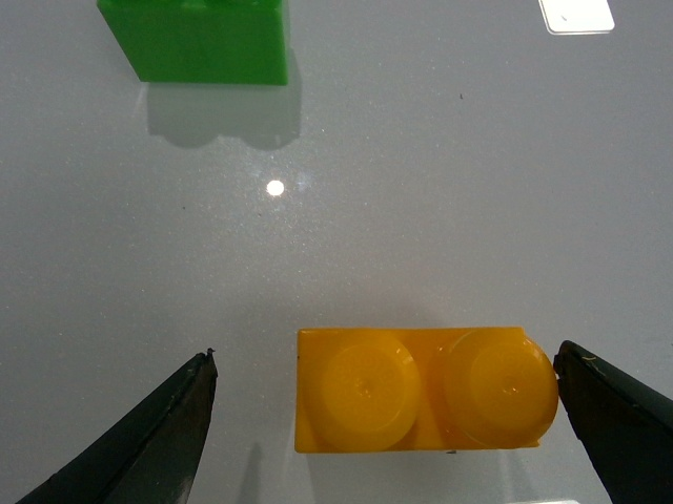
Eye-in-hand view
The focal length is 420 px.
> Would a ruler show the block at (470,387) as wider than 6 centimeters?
No.
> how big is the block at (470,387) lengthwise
5.7 centimeters.
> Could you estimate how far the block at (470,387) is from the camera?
9.3 centimeters.
